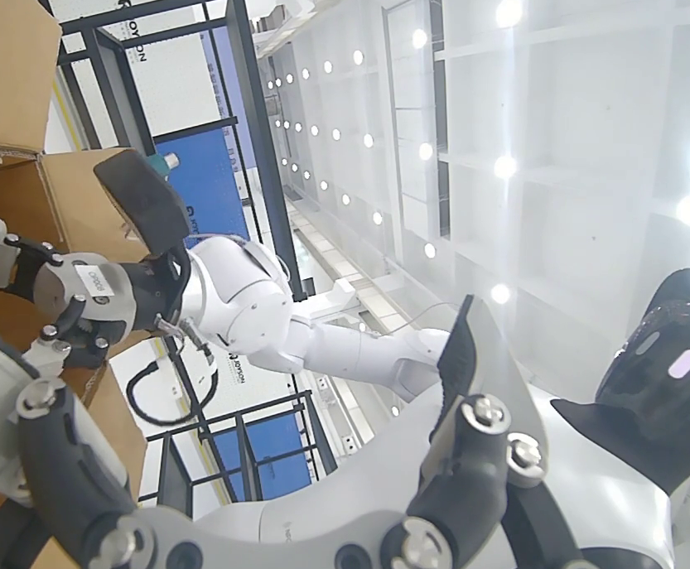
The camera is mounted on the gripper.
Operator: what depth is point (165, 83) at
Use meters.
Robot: The camera is 2.523 meters from point (165, 83).
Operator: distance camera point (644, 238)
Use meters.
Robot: About 4.647 meters.
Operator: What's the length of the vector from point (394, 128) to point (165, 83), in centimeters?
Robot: They're about 527.2 centimeters apart.
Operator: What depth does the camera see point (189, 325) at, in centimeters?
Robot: It's 31.3 centimeters away.
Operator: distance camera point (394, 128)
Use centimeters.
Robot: Estimated at 717.6 centimeters.
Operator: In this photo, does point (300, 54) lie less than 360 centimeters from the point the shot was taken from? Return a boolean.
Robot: false
